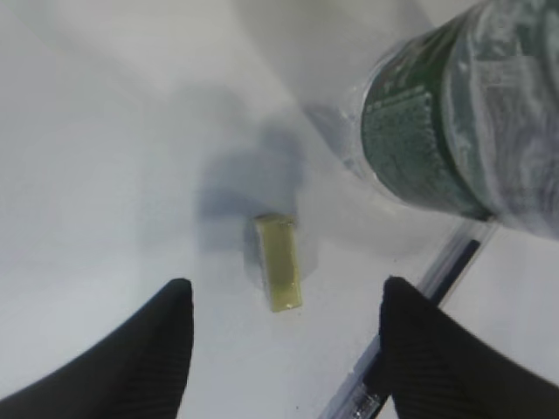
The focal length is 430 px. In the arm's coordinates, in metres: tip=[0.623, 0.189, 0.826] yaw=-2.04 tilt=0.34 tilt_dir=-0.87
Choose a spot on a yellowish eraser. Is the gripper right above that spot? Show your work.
Yellowish eraser: at (280, 262)
Spot straight below the gripper: (275, 281)
Error right in the image ≈ 0.002 m
Error up in the image ≈ 0.008 m
Image right, in the arm's axes = (cos(yaw), sin(yaw)) = (cos(-2.04), sin(-2.04)) = (-0.452, -0.892)
Image up, in the arm's axes = (-sin(yaw), cos(yaw)) = (0.892, -0.452)
Move = error right × image right + error up × image up = 0.002 × (-0.452, -0.892) + 0.008 × (0.892, -0.452) = (0.006, -0.005) m
Goal = tip + move = (0.623, 0.189) + (0.006, -0.005) = (0.629, 0.184) m
Length of the move = √(0.006² + (-0.005)²) = 0.008 m
Lined up (within 0.02 m)? 0.008 < 0.02, so yes
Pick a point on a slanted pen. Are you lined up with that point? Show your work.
Slanted pen: at (438, 280)
Spot straight below the gripper: (275, 281)
Error right in the image ≈ 0.070 m
Error up in the image ≈ -0.006 m
Image right, in the arm's axes = (cos(yaw), sin(yaw)) = (cos(-2.04), sin(-2.04)) = (-0.452, -0.892)
Image up, in the arm's axes = (-sin(yaw), cos(yaw)) = (0.892, -0.452)
Move = error right × image right + error up × image up = 0.070 × (-0.452, -0.892) + (-0.006) × (0.892, -0.452) = (-0.037, -0.060) m
Goal = tip + move = (0.623, 0.189) + (-0.037, -0.060) = (0.586, 0.129) m
Length of the move = √((-0.037)² + (-0.060)²) = 0.070 m
Lined up (within 0.02 m)? 0.070 ≥ 0.02, so no
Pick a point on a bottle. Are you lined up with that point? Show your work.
Bottle: at (453, 122)
Spot straight below the gripper: (275, 281)
Error right in the image ≈ 0.028 m
Error up in the image ≈ 0.049 m
Image right, in the arm's axes = (cos(yaw), sin(yaw)) = (cos(-2.04), sin(-2.04)) = (-0.452, -0.892)
Image up, in the arm's axes = (-sin(yaw), cos(yaw)) = (0.892, -0.452)
Move = error right × image right + error up × image up = 0.028 × (-0.452, -0.892) + 0.049 × (0.892, -0.452) = (0.031, -0.047) m
Goal = tip + move = (0.623, 0.189) + (0.031, -0.047) = (0.654, 0.142) m
Length of the move = √(0.031² + (-0.047)²) = 0.056 m
Lined up (within 0.02 m)? 0.056 ≥ 0.02, so no
